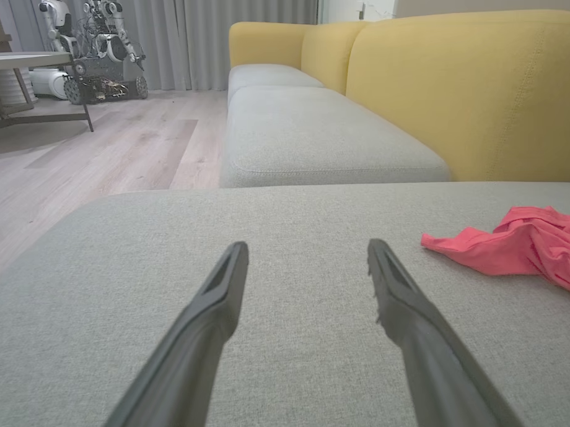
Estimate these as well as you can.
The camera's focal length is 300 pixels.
I'd like the distance from the camera to the surface at x=172, y=186. Tell me briefly.
Estimated at 137 centimeters.
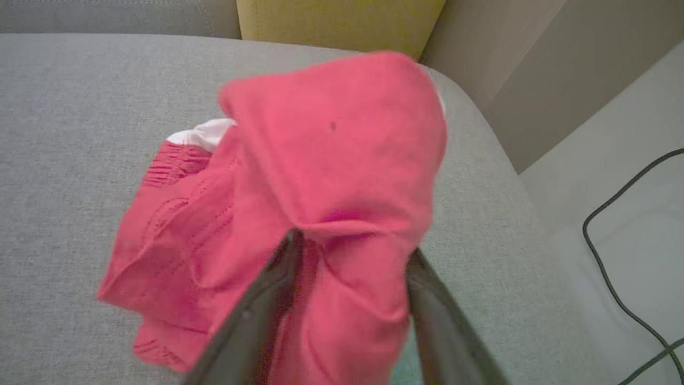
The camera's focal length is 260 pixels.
I'd like the distance from the camera to the surface at x=282, y=269. Tell me briefly.
Estimated at 9 centimeters.
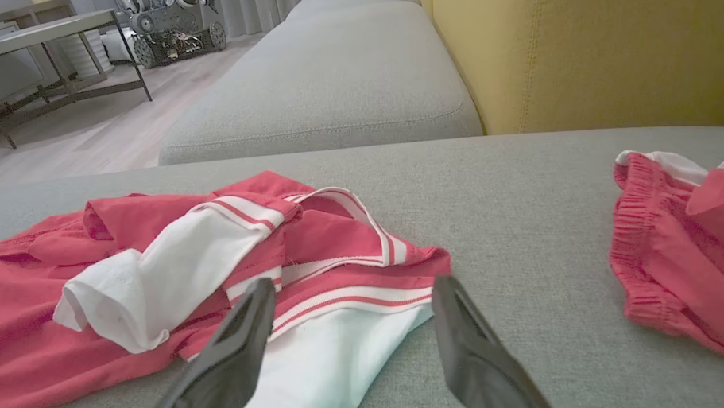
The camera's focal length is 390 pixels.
I'd like the distance from the camera to the surface at x=526, y=223. Tell me briefly.
Estimated at 29 centimeters.
